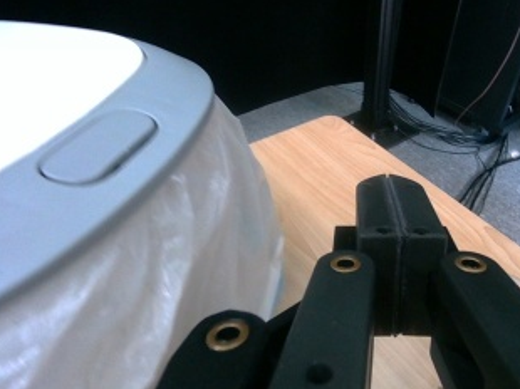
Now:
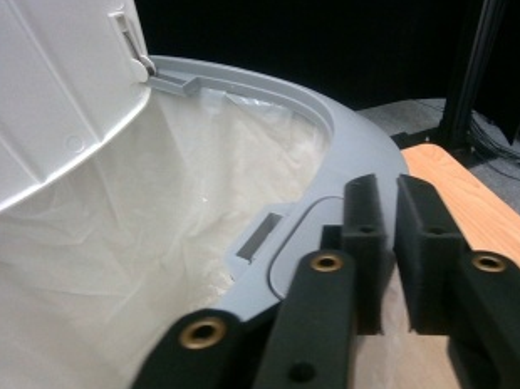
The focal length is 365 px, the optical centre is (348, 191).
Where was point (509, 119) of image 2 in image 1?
[427, 97]
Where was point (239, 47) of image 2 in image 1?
hidden
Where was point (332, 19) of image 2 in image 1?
[237, 9]
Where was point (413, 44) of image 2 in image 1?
[324, 30]
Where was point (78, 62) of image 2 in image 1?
out of view
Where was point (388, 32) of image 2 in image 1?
[297, 20]
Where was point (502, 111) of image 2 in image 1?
[416, 88]
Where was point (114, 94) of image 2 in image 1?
out of view
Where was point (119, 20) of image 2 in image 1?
out of view
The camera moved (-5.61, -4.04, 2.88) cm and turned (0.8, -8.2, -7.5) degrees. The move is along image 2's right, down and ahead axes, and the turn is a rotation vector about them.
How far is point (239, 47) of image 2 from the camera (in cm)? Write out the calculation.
Same point in image 1: hidden, so can't triangulate
Estimated depth: about 107.4 cm
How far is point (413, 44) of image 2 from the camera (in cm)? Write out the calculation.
Same point in image 1: (324, 30)
Lens distortion: small
Without the rotation = (324, 30) rotated by (-0.8, 8.2, 7.5) degrees = (397, 37)
Disparity in x = 397 - 413 = -16 px
Pixels from centre = 397 - 348 = 49 px
Depth = (focal length * move right - pixels from centre * move ahead) / disparity = (365 * (-5.61) - 49 * 2.88) / (-16) = (-2047.65 - 141.12) / (-16) = -2188.77 / (-16) = 136.8 cm
